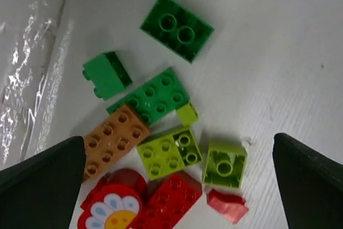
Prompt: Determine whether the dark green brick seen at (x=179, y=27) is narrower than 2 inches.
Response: Yes.

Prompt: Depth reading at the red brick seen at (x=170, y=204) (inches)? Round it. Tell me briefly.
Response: Somewhere near 11 inches.

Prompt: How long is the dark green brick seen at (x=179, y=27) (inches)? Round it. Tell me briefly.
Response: Best guess, 2 inches.

